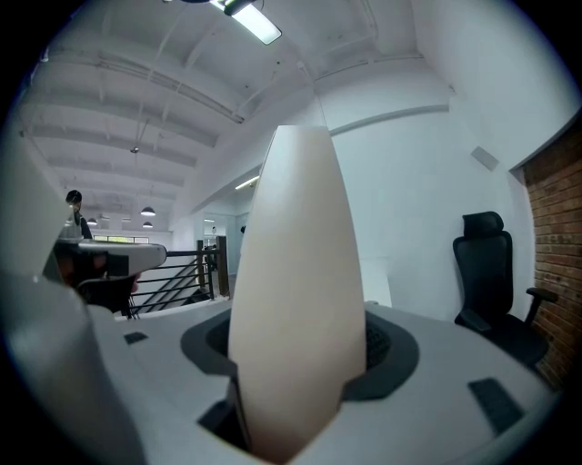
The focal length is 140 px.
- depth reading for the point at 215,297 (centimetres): 234
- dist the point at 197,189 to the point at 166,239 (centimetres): 409
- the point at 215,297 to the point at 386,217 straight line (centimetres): 300
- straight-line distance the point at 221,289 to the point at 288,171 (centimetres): 287
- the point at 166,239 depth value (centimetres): 515
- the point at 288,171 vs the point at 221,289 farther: point at 221,289
